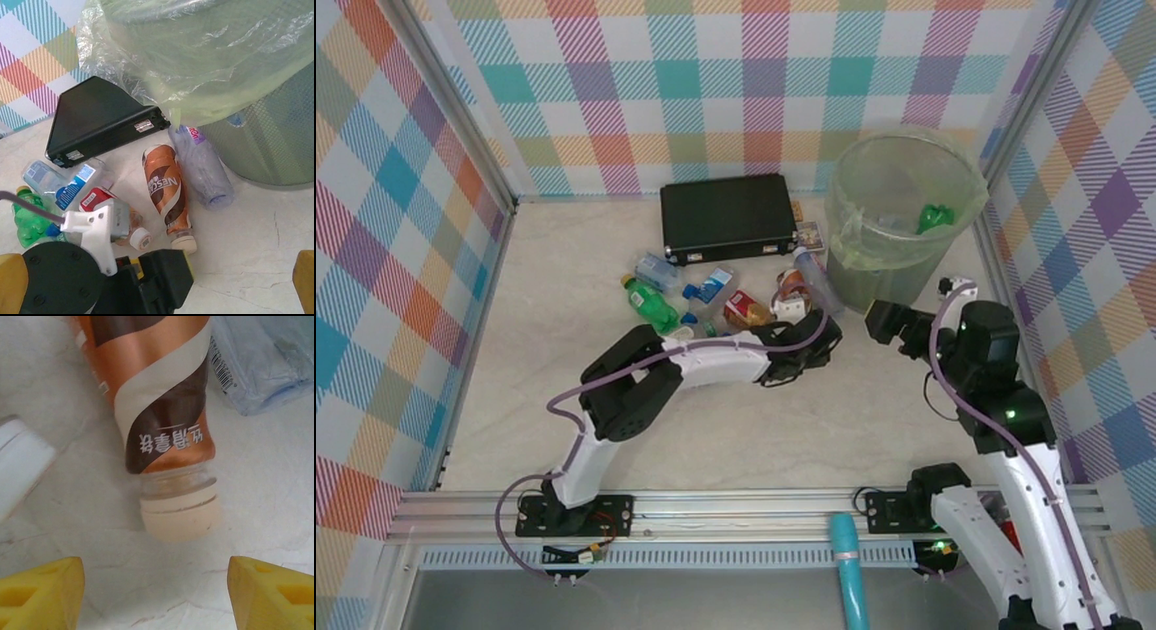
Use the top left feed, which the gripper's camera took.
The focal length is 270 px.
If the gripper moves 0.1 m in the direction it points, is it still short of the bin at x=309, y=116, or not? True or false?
True
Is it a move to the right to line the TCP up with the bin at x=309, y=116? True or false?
True
